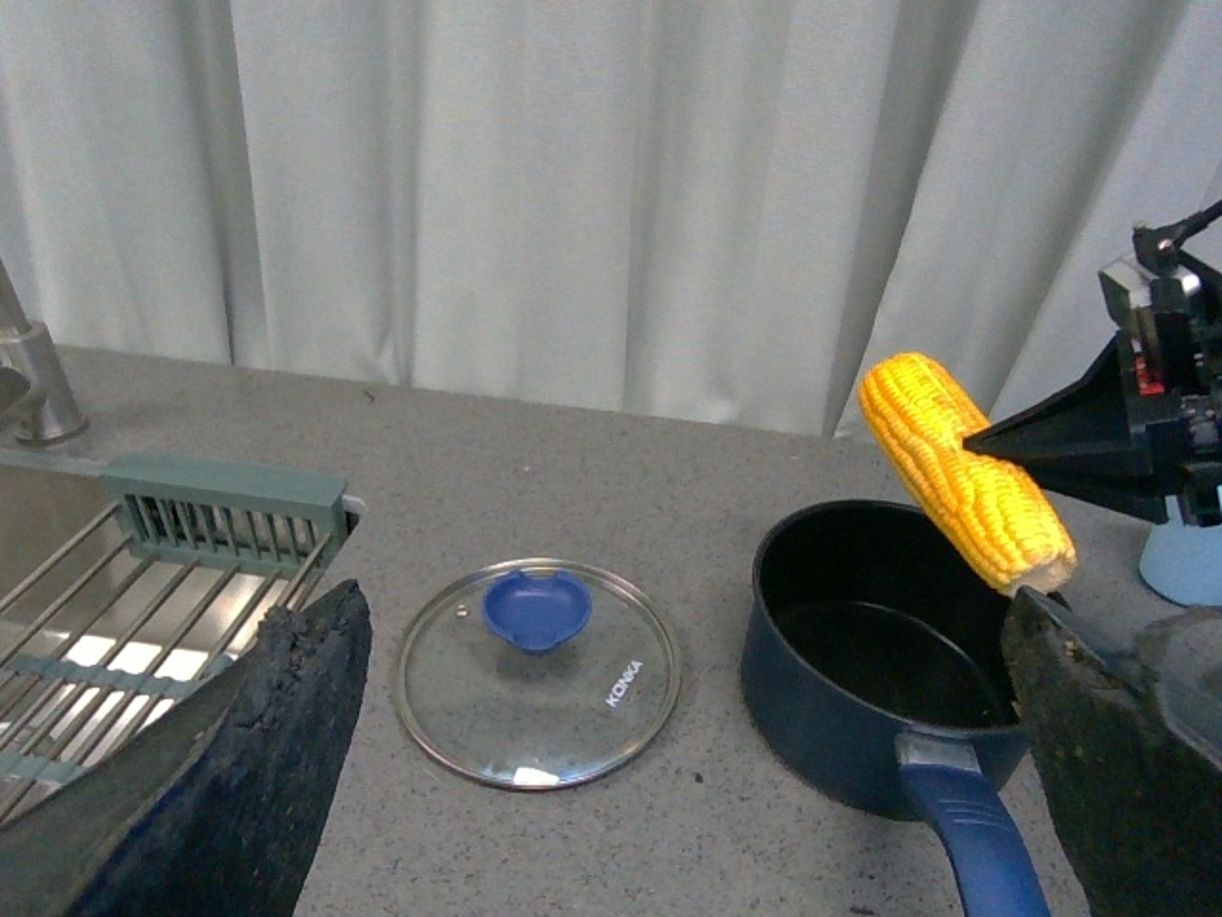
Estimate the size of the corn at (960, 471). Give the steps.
True size ≈ 12.5 cm
Edges: (878, 363), (1051, 590)
Apparent size = √((1051 − 878)² + (590 − 363)²) = 285 px
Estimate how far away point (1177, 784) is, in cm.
7.1
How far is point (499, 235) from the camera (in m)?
0.640
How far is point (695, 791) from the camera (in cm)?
39.4
